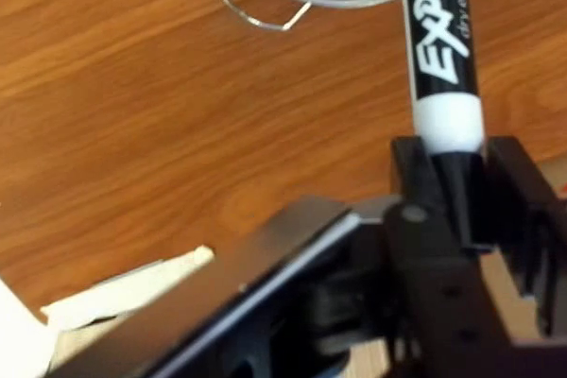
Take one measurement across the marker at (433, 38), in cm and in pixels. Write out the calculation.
True size ≈ 1.6 cm
Endpoints: (407, 41), (472, 35)
Apparent size = sqrt((472 - 407)^2 + (41 - 35)^2) = 65 px
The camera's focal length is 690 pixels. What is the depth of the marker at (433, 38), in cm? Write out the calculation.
Depth = focal length * true size / apparent size = 690 * 1.6 / 65 = 17.0 cm
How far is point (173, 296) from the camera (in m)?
0.104
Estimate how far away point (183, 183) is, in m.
0.376
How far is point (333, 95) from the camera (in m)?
0.350
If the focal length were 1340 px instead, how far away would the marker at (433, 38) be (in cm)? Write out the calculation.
Depth = focal length * true size / apparent size = 1340 * 1.6 / 65 = 33.0 cm
